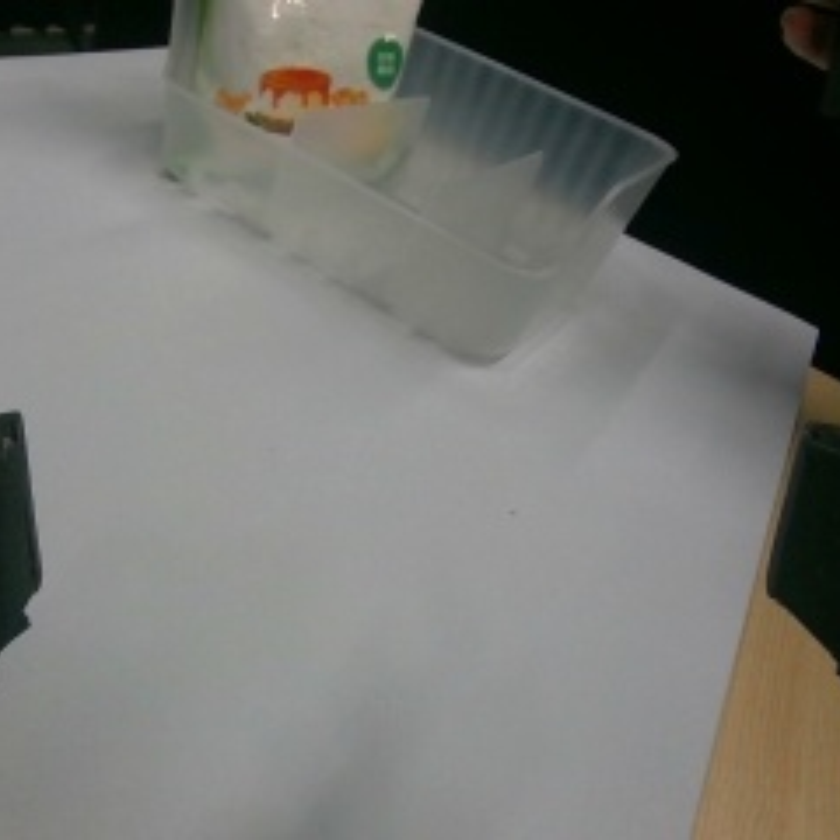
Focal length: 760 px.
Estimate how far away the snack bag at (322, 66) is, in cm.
42.3
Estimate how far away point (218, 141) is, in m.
0.365
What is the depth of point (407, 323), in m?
0.353
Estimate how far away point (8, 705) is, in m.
0.172
